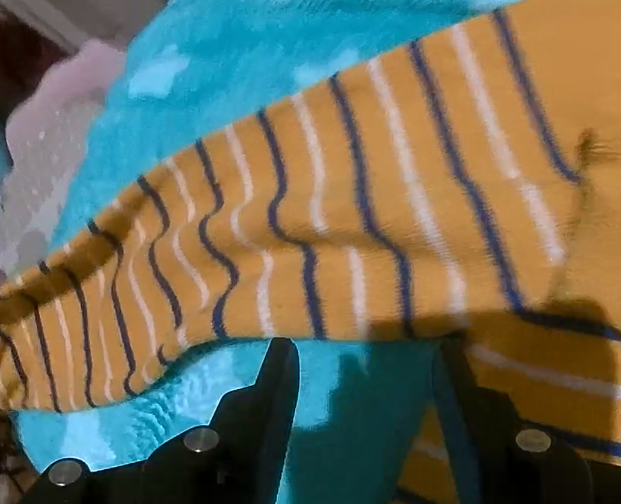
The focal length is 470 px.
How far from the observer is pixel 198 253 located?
0.228 metres

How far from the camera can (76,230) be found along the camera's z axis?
1.031 ft

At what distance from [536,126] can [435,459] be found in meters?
0.139

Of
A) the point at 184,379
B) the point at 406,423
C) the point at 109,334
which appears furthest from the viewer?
the point at 109,334

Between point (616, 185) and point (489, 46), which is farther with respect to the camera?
point (489, 46)

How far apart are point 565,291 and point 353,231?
0.280 ft

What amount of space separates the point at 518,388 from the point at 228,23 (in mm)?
284

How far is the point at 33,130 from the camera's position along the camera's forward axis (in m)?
0.873

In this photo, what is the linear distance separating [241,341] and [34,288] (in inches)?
7.00

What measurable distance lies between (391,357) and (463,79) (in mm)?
125

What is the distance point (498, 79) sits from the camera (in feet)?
0.598

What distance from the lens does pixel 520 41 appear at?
0.178 m

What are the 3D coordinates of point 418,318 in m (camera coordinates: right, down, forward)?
(0.041, 0.026, 0.175)

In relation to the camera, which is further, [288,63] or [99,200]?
[99,200]

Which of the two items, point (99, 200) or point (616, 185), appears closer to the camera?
point (616, 185)

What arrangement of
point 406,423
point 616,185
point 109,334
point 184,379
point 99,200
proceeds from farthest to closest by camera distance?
point 99,200 → point 109,334 → point 184,379 → point 406,423 → point 616,185

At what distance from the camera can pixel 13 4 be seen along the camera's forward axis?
2.429ft

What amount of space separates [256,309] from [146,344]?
86 mm

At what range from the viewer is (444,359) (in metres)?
0.104

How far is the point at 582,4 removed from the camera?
0.528 ft

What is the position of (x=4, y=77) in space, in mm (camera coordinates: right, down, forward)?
(-736, -393, 872)

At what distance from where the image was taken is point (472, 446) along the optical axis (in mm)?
74

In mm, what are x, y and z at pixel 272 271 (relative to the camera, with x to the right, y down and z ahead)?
(-17, 9, 208)
